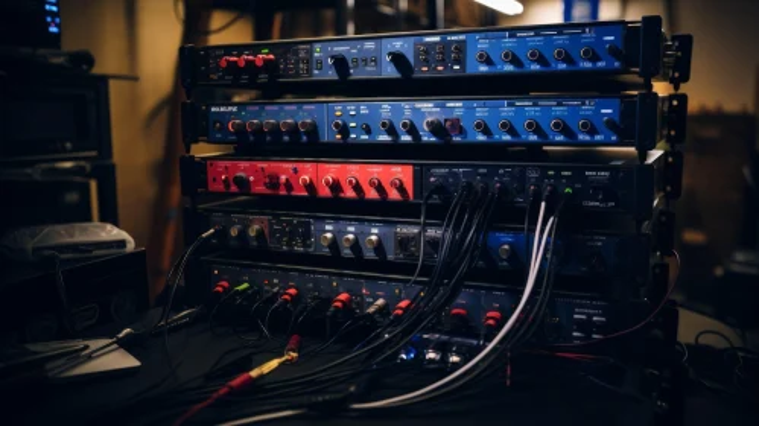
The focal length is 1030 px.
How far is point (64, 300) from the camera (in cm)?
103.7
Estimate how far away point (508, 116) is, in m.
0.97
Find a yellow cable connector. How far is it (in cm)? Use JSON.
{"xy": [273, 365], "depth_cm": 96.3}
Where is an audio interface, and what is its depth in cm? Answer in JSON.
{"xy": [449, 54], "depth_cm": 99.3}
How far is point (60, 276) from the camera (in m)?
1.04
